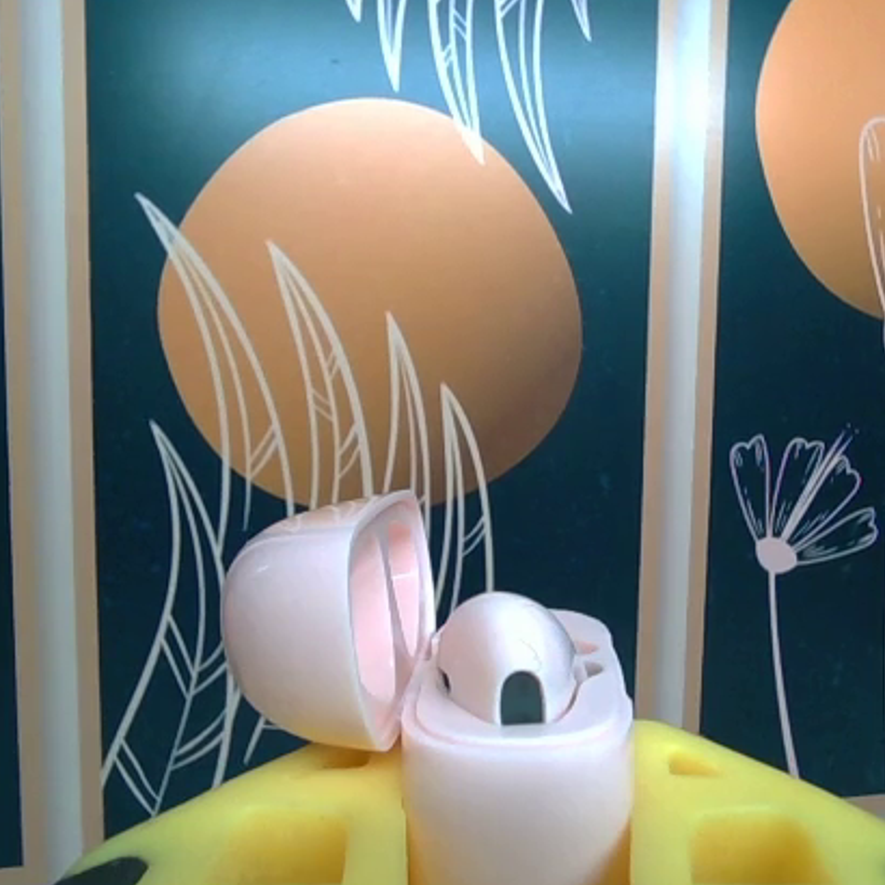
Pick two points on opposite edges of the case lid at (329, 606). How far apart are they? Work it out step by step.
Physical size: about 2.2 cm
Opposite edges: (329, 508), (329, 743)
Size in pixels = 743 - 508 = 235 px
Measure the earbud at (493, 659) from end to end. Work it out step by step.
Physical size: about 1.2 cm
Opposite edges: (437, 659), (573, 659)
Size in pixels = 573 - 437 = 136 px
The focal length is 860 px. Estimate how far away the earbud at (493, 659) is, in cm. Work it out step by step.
Depth = focal length * physical size / size in pixels = 860 * 1.2 / 136 = 7.6 cm
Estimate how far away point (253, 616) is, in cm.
7.4
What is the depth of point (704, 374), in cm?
51.4
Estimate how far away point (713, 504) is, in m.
0.523
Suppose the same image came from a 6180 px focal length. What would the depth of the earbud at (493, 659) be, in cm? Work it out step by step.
Depth = focal length * physical size / size in pixels = 6180 * 1.2 / 136 = 54.5 cm
